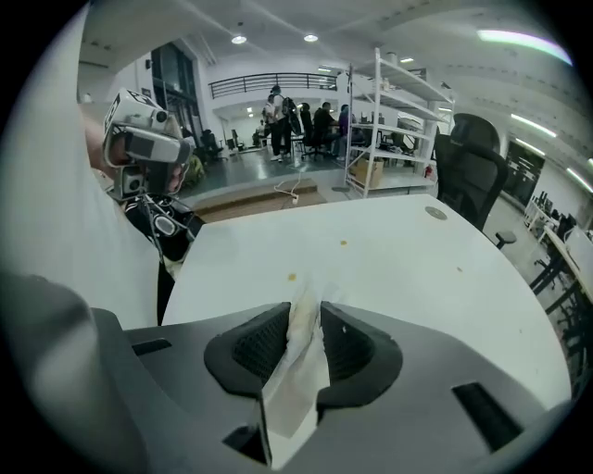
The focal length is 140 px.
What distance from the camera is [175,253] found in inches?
32.37

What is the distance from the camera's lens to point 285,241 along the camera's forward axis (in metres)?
0.208

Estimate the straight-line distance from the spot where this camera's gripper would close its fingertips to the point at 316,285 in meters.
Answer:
0.049

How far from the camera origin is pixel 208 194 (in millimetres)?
1881

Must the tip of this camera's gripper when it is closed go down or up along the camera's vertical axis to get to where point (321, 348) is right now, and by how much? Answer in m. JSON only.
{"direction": "down", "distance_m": 0.046}

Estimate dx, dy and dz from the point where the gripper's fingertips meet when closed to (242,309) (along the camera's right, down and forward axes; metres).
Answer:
(-0.057, 0.025, 0.024)

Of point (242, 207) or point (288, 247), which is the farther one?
point (242, 207)

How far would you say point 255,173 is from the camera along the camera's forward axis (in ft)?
7.459

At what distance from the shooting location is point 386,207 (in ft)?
0.885

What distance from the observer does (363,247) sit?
0.622 feet

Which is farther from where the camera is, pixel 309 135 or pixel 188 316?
pixel 309 135

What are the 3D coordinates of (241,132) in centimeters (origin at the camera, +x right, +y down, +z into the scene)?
(-185.5, -310.8, 344.8)

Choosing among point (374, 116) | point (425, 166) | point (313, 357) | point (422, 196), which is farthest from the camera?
point (425, 166)

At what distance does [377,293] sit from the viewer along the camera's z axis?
0.136 meters

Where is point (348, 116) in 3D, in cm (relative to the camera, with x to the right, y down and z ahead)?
(68.5, -180.1, 166.4)

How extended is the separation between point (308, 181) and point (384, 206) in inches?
76.43

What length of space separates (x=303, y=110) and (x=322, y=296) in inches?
132.01

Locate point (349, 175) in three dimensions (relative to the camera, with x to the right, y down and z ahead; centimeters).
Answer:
(78.0, -101.6, 217.4)

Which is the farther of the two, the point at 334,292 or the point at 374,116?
the point at 374,116

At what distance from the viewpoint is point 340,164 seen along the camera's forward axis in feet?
8.426

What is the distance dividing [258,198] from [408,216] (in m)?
1.809

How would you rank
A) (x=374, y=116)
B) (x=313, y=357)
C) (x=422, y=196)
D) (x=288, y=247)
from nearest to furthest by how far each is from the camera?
(x=313, y=357) → (x=288, y=247) → (x=422, y=196) → (x=374, y=116)

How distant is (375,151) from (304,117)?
1731 mm

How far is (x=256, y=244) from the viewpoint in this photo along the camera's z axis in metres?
0.204

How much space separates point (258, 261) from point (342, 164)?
2.917m

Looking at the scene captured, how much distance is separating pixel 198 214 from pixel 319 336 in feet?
7.071

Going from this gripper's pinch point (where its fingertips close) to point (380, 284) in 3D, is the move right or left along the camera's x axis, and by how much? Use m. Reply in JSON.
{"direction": "right", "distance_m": 0.096}
